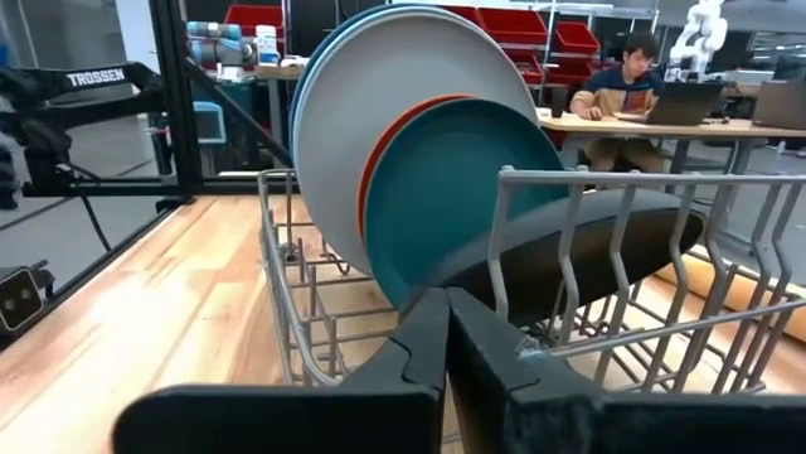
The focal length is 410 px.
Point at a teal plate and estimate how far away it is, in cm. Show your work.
Pixel: (469, 138)
Edge pixels: (366, 247), (520, 115)
Span in the image = sqrt((520 - 366)**2 + (247 - 115)**2) = 203 px
True span ~ 15.8 cm
Depth = focal length * true span / span in the image = 410 * 15.8 / 203 = 31.9 cm
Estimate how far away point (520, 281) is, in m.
0.19
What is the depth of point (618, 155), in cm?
252.2
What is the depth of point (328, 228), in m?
0.35
